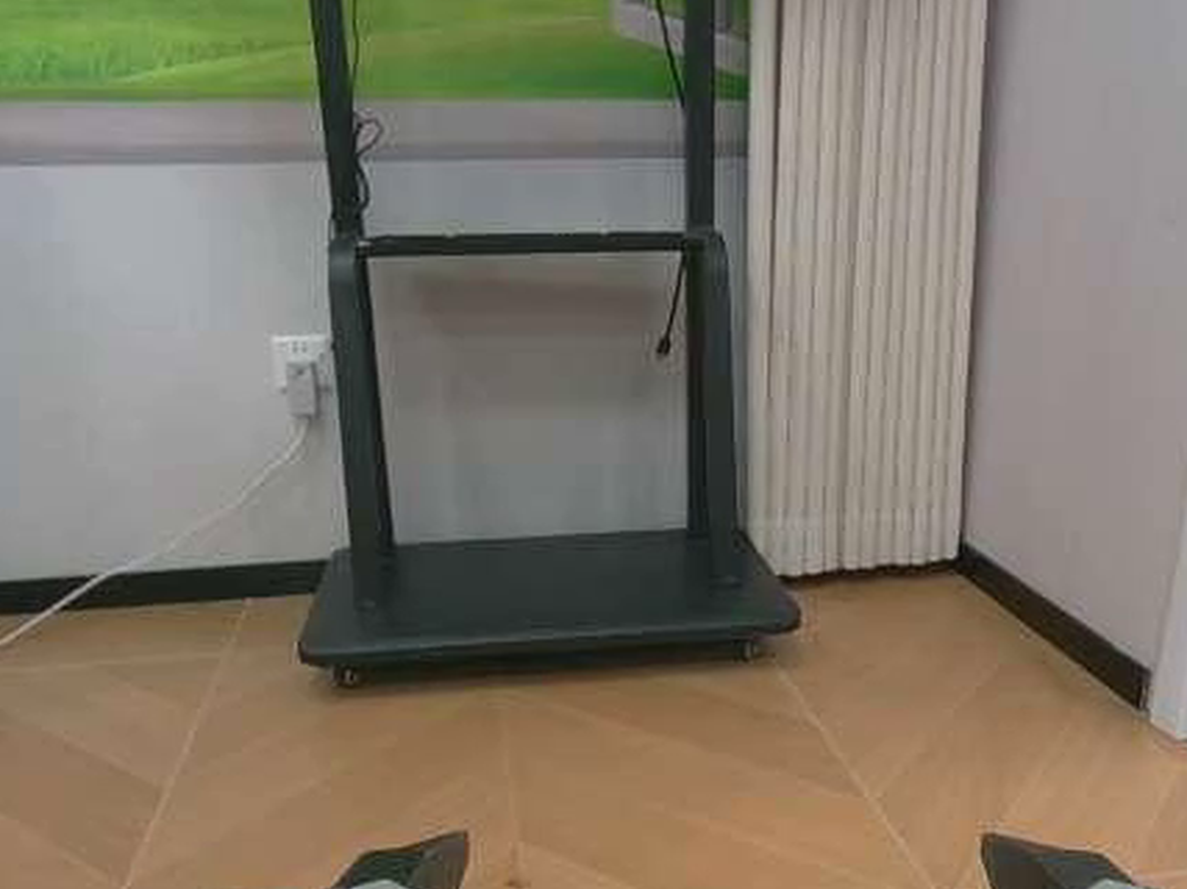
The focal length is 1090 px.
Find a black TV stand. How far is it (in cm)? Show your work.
Location: (398, 604)
Opposite edges: (332, 306), (729, 306)
Span in pixels = 729 − 332 = 397 px
True span ≈ 55.5 cm
Distance = focal length × true span ÷ span in pixels = 1090 × 55.5 ÷ 397 = 152.4 cm
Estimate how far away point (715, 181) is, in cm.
174.9
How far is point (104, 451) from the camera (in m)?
1.733
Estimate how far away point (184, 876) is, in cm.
112.2
